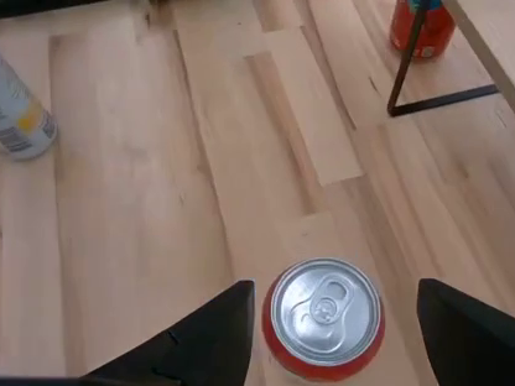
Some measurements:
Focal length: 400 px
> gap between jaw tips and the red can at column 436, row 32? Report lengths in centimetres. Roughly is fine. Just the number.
38
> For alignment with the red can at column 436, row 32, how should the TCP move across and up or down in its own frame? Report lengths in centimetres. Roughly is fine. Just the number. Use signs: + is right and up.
[12, 10]
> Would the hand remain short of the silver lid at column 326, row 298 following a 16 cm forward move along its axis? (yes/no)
no
